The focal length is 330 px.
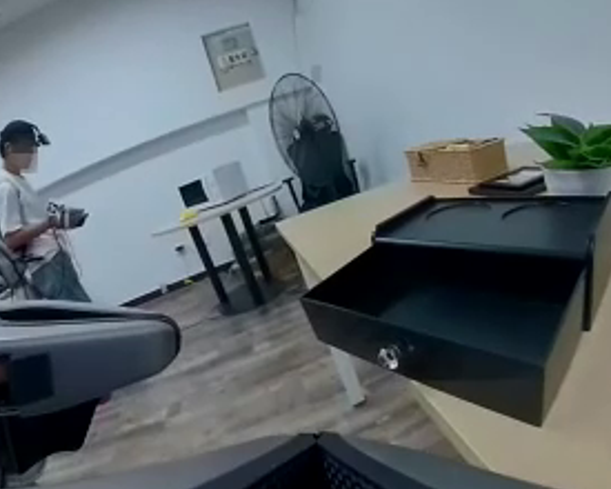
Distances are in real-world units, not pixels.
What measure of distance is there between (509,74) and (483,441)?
4.388 feet

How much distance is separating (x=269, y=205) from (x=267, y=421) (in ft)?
7.024

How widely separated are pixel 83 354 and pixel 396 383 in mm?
1268

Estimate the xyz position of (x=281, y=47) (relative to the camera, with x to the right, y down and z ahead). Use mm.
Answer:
(-237, -1806, 2870)

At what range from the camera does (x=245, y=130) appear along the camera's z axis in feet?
9.900

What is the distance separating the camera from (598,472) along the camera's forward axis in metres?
0.121

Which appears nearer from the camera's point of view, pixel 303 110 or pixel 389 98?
pixel 389 98

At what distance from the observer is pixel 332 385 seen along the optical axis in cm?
130.8

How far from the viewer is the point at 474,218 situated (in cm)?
35.4

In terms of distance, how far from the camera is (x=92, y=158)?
2733 mm

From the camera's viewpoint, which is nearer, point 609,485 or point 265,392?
point 609,485

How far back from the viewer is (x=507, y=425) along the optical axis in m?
0.178

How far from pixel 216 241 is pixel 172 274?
59.1cm

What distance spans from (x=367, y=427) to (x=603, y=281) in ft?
3.298

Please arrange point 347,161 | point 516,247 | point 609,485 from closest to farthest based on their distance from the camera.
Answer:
point 609,485 < point 516,247 < point 347,161

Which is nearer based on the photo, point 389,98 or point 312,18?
point 389,98

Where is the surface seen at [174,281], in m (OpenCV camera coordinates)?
(-1.293, 0.347, 3.176)

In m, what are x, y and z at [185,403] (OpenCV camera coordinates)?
(-0.596, 0.767, 1.486)

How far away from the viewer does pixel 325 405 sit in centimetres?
121.2

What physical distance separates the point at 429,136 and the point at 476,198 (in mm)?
1478

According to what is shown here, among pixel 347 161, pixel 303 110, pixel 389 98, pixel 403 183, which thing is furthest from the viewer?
pixel 347 161

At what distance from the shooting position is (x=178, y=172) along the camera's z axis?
9.742 feet

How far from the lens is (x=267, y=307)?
7.272 ft
